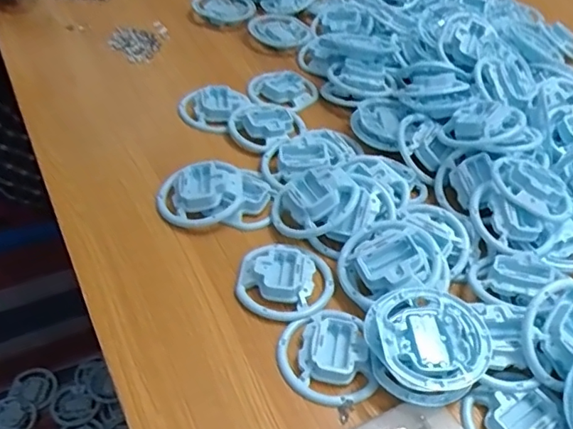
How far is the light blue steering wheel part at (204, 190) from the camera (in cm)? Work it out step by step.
Edge pixels: (156, 196), (243, 196)
True span ≈ 10.1 cm
Apparent span = 243 - 156 = 87 px
Focal length ≈ 530 px
Depth = focal length · true span / apparent span = 530 · 10.1 / 87 = 61.5 cm
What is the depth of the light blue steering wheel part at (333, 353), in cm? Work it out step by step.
Edge pixels: (275, 358), (369, 358)
True span ≈ 8.9 cm
Apparent span = 369 - 275 = 94 px
Depth = focal length · true span / apparent span = 530 · 8.9 / 94 = 50.2 cm
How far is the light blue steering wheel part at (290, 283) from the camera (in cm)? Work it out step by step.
Edge pixels: (236, 283), (334, 283)
True span ≈ 10.4 cm
Apparent span = 334 - 236 = 98 px
Depth = focal length · true span / apparent span = 530 · 10.4 / 98 = 56.2 cm
